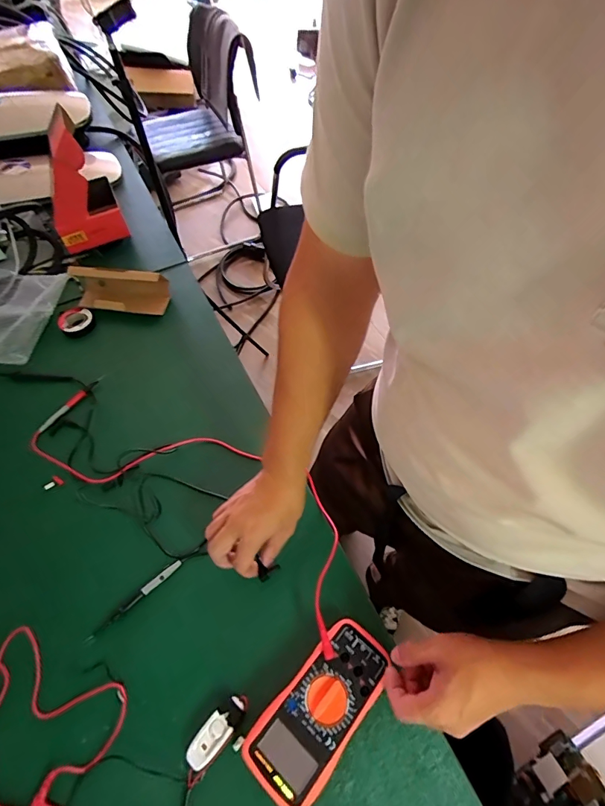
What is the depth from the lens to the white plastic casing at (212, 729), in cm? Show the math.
Edges: (244, 696), (188, 768)
Real span across the line of sight ≈ 9.8 cm
Apparent span = √((244 - 188)² + (768 - 696)²) = 91 px
Focal length ≈ 420 px
Depth = focal length × real span / apparent span = 420 × 9.8 / 91 = 45.2 cm
